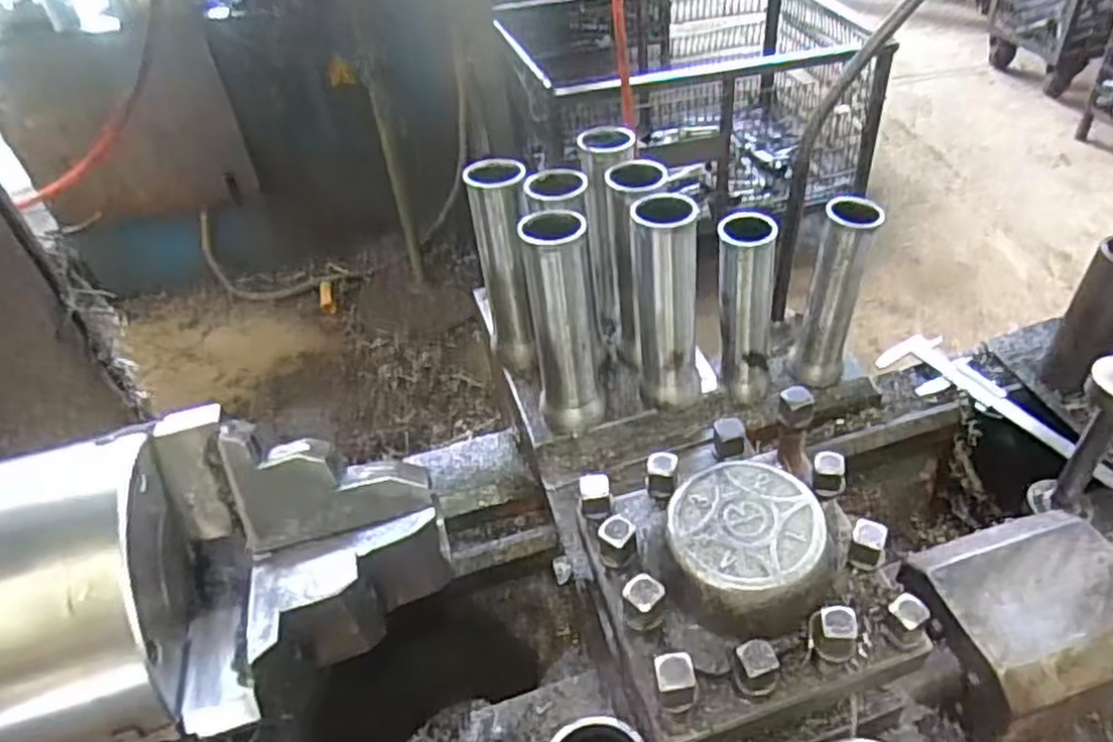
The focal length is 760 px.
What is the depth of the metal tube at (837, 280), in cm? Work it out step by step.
Edge pixels: (859, 196), (812, 387)
Actual span ≈ 19.2 cm
Span in pixels = √((859 − 812)² + (387 − 196)²) = 197 px
Distance = focal length × actual span / span in pixels = 760 × 19.2 / 197 = 74.1 cm
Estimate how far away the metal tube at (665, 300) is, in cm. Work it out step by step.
Edge pixels: (665, 192), (668, 409)
Actual span ≈ 18.1 cm
Span in pixels = √((668 − 665)² + (409 − 192)²) = 217 px
Distance = focal length × actual span / span in pixels = 760 × 18.1 / 217 = 63.4 cm
